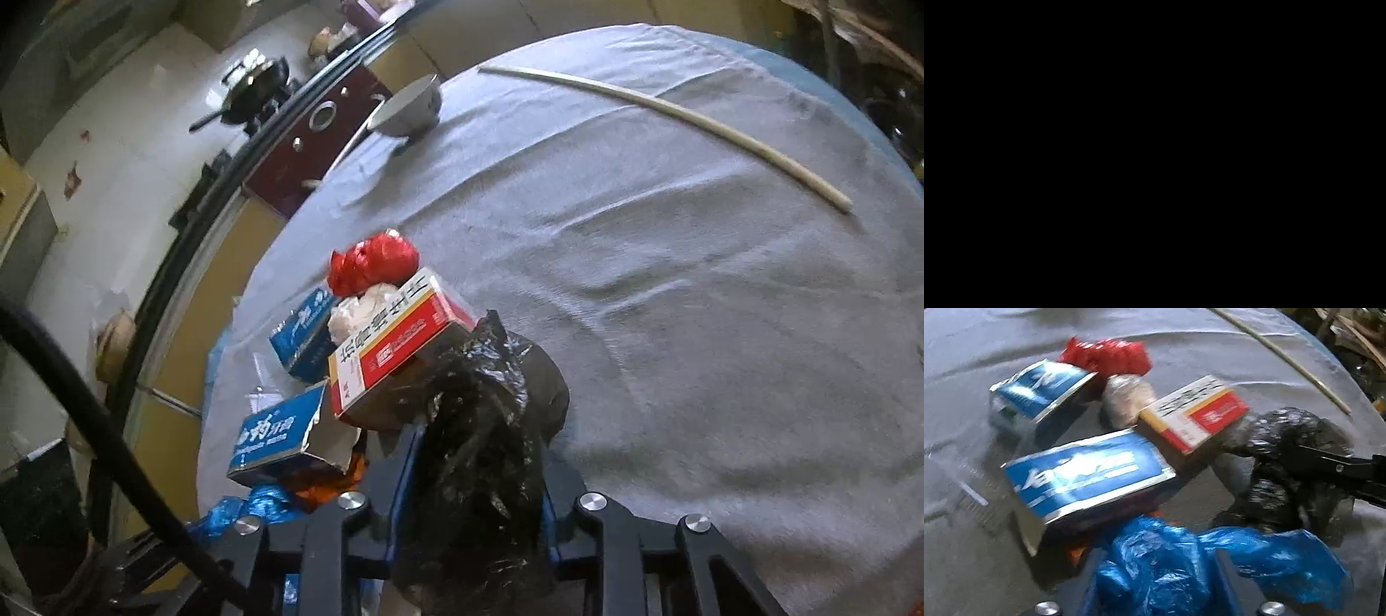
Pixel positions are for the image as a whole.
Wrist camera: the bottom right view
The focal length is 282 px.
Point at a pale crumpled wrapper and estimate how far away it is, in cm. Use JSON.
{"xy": [1127, 398], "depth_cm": 20.7}
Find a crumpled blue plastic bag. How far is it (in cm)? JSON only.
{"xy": [1157, 595], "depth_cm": 10.1}
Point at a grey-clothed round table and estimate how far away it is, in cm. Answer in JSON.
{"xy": [927, 407], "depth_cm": 21.5}
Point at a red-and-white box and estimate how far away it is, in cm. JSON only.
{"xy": [1196, 414], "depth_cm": 19.5}
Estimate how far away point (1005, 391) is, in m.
0.183
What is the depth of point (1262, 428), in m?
0.185
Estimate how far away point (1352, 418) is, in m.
0.317
